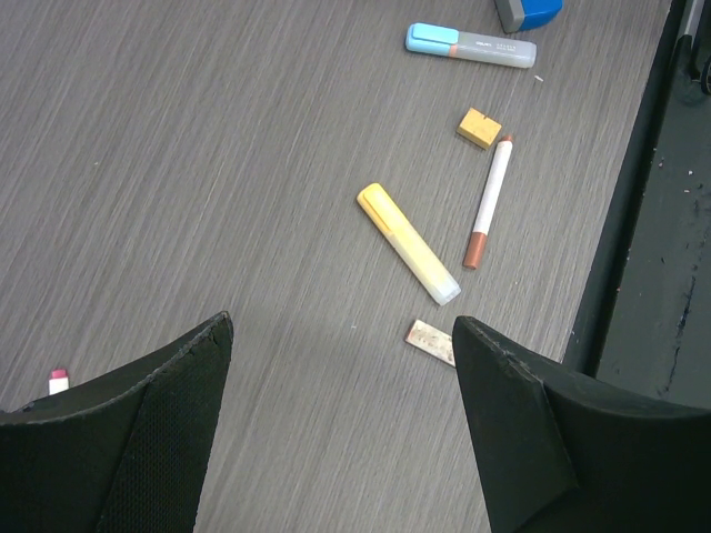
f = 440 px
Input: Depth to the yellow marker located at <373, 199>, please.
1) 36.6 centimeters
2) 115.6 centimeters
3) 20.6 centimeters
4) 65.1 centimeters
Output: 1) 36.6 centimeters
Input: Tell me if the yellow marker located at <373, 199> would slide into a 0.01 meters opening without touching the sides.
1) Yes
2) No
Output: 2) No
